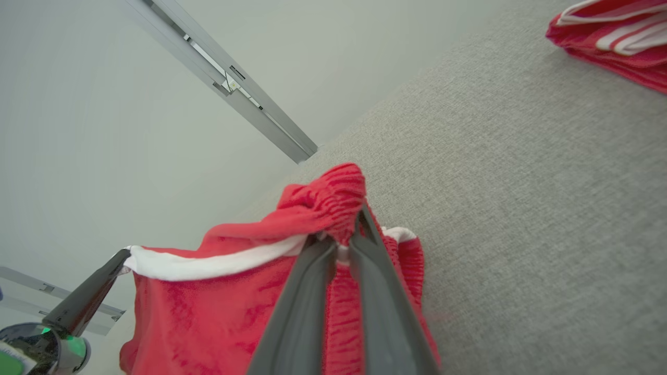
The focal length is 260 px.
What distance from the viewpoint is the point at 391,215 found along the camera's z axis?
17.8 centimetres

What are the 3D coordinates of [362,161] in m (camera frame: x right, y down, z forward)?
(0.030, -0.024, 0.245)

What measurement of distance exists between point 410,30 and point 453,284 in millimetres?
550

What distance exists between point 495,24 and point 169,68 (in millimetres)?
571

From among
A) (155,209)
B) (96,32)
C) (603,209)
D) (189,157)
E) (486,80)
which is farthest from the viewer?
(155,209)

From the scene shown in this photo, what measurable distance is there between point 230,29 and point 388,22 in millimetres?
313

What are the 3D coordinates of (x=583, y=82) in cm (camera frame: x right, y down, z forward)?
(15.0, -6.2, 14.5)

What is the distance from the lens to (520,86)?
176mm

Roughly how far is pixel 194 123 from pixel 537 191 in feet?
2.11

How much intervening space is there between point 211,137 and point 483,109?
1.931ft

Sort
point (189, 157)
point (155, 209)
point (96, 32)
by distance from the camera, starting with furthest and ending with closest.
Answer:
point (155, 209) > point (189, 157) > point (96, 32)

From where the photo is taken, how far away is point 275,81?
1.820ft

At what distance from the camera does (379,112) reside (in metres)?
0.30

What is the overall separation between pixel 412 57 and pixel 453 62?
334 millimetres

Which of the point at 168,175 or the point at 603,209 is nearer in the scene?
the point at 603,209

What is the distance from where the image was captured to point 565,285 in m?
0.10

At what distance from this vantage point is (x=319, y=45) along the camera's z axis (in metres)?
0.52

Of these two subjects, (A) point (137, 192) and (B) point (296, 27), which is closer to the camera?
(B) point (296, 27)

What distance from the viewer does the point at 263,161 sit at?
66.7 centimetres

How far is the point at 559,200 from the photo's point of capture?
117 millimetres

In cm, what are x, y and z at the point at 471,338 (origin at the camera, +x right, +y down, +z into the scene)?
(6.0, 6.5, 10.8)

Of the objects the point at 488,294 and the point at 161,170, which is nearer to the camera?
the point at 488,294

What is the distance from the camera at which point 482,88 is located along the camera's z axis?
0.658 ft
